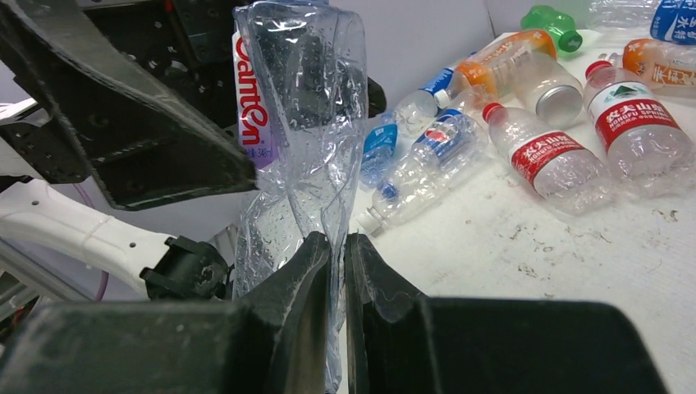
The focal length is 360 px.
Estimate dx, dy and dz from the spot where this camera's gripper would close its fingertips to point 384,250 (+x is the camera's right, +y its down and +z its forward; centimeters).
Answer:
(5.5, 5.4, 32.9)

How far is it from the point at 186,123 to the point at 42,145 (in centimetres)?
22.3

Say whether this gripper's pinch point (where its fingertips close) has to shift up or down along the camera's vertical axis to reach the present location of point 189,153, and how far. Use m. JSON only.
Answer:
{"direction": "up", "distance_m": 0.034}

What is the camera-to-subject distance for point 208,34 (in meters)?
0.188

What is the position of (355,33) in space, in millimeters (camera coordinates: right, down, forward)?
(4, -62, 136)

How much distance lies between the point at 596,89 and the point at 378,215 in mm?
328

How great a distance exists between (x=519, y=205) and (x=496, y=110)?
0.547 ft

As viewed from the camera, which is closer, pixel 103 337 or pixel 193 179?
pixel 103 337

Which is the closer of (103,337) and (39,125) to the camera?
(103,337)

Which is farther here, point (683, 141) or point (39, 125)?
point (683, 141)

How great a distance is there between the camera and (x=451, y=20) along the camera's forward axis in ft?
2.587

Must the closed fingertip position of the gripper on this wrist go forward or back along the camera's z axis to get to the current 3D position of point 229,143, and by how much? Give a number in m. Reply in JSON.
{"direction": "back", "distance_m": 0.028}

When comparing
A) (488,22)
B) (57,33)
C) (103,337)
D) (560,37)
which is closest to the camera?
(103,337)

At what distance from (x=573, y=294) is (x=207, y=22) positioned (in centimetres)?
35.6

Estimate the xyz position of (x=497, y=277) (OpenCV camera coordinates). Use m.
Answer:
(0.157, 0.083, 0.366)

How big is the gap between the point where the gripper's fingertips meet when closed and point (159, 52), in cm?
13.6

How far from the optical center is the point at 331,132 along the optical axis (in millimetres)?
137

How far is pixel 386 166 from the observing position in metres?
0.600

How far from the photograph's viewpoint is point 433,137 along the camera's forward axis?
0.537 m

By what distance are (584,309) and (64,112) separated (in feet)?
0.564

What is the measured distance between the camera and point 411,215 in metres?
0.504

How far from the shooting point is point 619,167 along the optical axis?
1.157 feet

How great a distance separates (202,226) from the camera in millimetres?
727

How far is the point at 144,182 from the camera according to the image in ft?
0.502

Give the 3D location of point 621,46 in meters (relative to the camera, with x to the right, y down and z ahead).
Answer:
(0.435, -0.236, 0.554)

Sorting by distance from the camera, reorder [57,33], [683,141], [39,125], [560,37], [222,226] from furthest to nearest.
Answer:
1. [222,226]
2. [560,37]
3. [683,141]
4. [39,125]
5. [57,33]

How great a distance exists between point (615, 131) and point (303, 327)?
0.417 m
